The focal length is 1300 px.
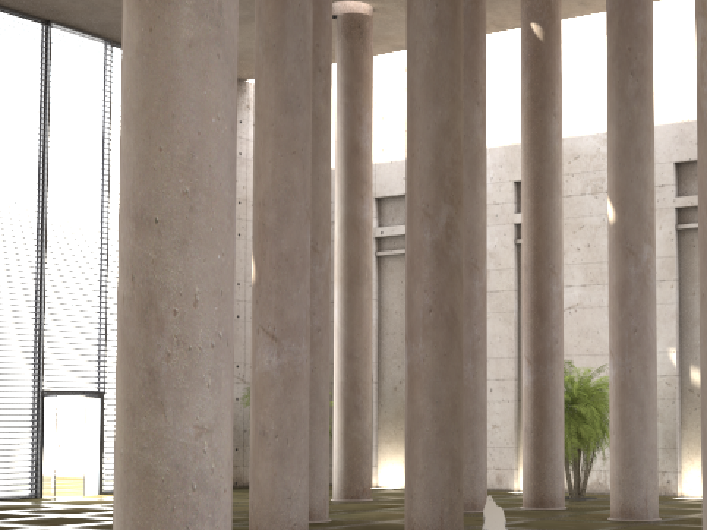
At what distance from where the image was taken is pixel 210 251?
29.6 feet

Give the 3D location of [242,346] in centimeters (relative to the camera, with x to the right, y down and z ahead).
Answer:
(-283, 209, 3366)

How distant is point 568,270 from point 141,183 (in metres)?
21.7

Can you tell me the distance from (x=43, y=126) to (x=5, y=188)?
1729mm

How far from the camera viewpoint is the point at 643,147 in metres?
21.5

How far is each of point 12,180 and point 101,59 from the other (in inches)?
157

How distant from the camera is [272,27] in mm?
18119

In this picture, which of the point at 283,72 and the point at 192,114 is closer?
the point at 192,114

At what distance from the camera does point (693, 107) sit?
92.5 feet

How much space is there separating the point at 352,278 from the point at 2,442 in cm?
815

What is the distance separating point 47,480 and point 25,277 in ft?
14.4

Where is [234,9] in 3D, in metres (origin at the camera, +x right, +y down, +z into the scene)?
(-0.83, -1.80, 9.42)

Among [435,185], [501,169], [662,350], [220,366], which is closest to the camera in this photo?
[220,366]

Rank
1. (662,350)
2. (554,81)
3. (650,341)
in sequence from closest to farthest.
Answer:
(650,341)
(554,81)
(662,350)

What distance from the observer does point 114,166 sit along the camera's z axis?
1228 inches

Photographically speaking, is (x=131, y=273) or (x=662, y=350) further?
(x=662, y=350)

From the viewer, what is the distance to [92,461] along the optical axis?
29597 millimetres

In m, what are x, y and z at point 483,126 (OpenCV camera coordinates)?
(2.42, -2.56, 24.04)

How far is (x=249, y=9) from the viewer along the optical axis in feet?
93.9

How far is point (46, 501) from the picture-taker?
27.4 m

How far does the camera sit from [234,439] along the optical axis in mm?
33196

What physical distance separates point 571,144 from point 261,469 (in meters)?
15.1
